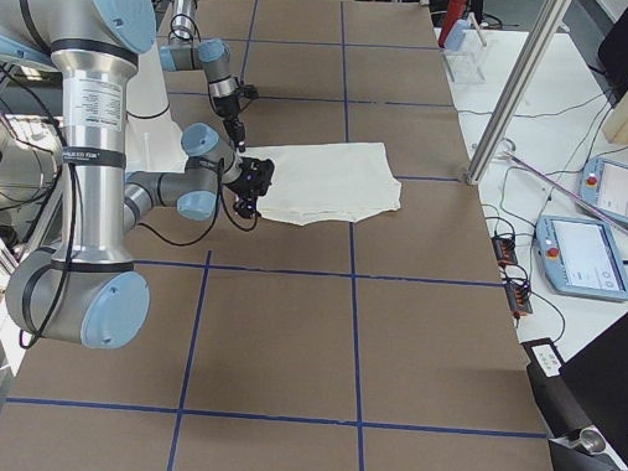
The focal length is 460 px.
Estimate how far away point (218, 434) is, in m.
0.99
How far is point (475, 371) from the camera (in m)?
1.08
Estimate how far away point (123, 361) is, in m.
1.09
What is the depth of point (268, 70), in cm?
180.6
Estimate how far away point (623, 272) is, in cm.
133.6
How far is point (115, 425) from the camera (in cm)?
100.0
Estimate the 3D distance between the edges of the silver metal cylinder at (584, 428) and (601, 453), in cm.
6.6
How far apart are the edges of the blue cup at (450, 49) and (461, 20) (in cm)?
11.2
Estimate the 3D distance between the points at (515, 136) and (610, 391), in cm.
116.5
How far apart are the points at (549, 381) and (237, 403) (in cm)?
74.8
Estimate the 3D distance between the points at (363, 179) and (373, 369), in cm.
64.6
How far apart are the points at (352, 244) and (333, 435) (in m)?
0.55
